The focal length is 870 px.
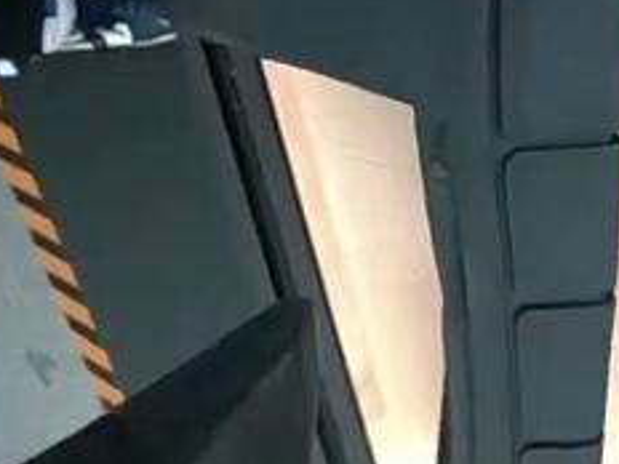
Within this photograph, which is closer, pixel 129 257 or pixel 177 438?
pixel 177 438

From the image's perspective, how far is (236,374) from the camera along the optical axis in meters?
0.08

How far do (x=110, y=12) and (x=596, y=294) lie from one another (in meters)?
0.88

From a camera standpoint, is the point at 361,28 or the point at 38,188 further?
the point at 38,188

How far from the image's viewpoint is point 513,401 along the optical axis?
0.14 metres

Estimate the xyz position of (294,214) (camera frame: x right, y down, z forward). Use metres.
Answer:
(-0.003, -0.005, 0.233)

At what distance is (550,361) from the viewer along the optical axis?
137 mm

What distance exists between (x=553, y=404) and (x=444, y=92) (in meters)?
0.06

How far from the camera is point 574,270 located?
0.421ft

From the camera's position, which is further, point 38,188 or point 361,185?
point 38,188

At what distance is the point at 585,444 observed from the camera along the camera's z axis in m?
0.14

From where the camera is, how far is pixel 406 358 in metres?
0.23

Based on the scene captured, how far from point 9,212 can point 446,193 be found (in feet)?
3.64

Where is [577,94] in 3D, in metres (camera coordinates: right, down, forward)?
(0.037, -0.019, 0.115)

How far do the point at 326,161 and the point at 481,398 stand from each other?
3.87 inches

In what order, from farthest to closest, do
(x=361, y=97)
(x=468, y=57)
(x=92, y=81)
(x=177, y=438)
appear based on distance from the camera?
(x=92, y=81)
(x=361, y=97)
(x=468, y=57)
(x=177, y=438)

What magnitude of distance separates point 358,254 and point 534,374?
0.10 metres

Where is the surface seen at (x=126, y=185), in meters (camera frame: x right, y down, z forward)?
(-0.207, -0.057, 1.070)

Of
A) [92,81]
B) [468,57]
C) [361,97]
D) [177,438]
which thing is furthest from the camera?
[92,81]

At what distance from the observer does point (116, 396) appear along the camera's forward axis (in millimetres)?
1198

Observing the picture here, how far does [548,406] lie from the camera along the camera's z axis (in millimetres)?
141

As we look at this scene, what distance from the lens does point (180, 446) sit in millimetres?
70

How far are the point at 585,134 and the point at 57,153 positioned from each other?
1.03 meters
